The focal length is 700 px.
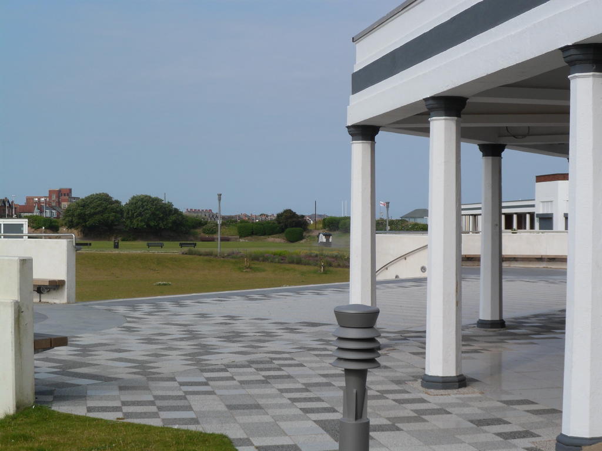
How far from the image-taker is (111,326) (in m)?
13.7

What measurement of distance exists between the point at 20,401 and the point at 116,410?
36.9 inches

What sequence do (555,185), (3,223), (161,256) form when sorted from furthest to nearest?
(555,185)
(161,256)
(3,223)

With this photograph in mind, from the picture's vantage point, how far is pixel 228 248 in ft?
179

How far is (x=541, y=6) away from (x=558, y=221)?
42.6 meters

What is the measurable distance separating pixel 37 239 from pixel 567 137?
12.8 metres

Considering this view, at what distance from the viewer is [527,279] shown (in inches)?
984

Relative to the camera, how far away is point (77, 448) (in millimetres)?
5734

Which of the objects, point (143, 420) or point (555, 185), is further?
point (555, 185)

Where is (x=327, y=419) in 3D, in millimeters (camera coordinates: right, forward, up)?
(260, 6828, -1890)

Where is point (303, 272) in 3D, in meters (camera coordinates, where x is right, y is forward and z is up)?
(0.13, 35.38, -2.35)

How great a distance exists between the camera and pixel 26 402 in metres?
7.02

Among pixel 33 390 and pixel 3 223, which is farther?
pixel 3 223

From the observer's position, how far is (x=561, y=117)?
11398 mm

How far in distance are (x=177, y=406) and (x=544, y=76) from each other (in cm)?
570

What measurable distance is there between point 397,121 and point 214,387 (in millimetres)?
5217

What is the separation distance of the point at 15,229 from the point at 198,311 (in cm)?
822

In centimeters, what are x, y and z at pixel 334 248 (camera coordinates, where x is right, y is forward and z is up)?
(265, 5494, -182)

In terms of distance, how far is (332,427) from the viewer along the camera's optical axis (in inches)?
258

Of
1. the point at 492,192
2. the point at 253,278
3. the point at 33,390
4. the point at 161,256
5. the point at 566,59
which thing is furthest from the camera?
the point at 161,256

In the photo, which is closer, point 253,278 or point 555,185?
point 253,278

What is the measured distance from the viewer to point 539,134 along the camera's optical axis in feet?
44.0

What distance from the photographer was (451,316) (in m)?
8.23
